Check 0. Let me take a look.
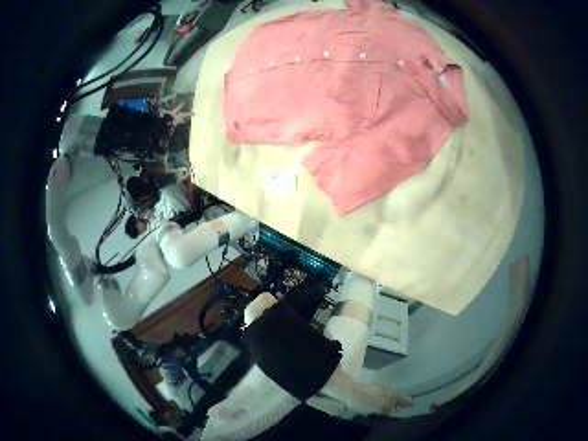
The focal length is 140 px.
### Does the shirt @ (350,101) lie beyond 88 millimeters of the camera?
Yes.

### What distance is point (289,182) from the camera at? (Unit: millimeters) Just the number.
337

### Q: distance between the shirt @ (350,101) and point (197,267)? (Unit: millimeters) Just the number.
2016

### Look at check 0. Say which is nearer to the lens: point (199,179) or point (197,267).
point (199,179)

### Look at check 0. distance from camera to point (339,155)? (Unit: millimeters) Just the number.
249

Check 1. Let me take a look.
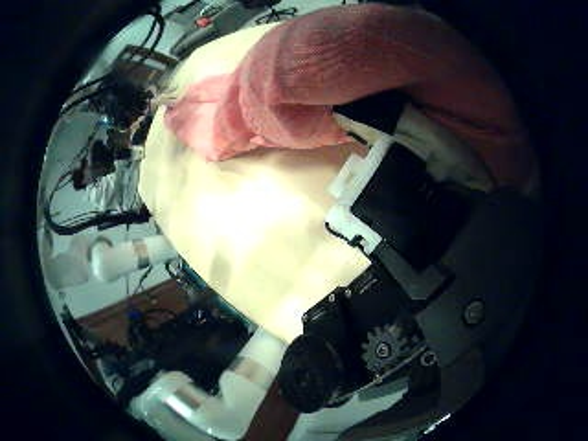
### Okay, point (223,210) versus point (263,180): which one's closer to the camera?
point (263,180)

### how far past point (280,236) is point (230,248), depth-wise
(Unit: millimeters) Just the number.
39

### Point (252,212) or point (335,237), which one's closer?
point (335,237)

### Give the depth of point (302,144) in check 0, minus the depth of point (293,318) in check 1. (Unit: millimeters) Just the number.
53

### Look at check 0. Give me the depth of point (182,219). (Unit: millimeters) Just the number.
1263

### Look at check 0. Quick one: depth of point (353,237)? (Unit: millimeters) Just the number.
291

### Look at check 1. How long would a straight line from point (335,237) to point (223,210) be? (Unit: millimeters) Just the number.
210

